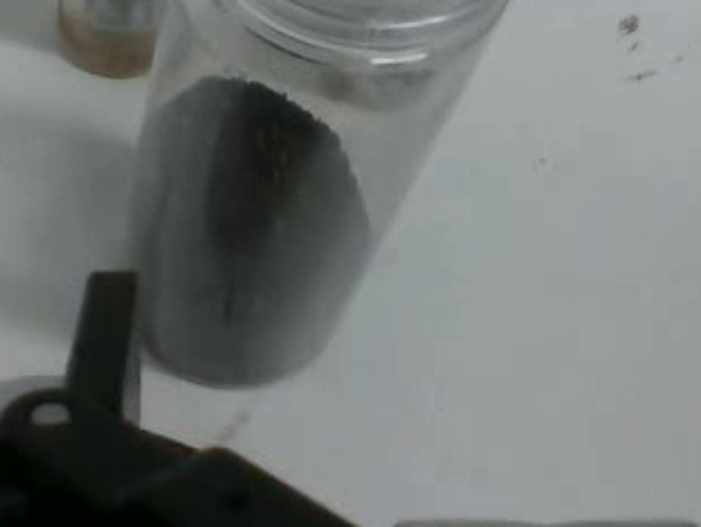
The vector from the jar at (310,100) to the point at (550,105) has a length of 0.199 m.
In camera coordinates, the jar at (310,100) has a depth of 0.254 m.
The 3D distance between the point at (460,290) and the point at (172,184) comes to 0.128 m.
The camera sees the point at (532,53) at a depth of 0.447 m.
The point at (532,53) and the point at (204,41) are 0.215 m apart.
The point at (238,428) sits 0.374 m from the camera.
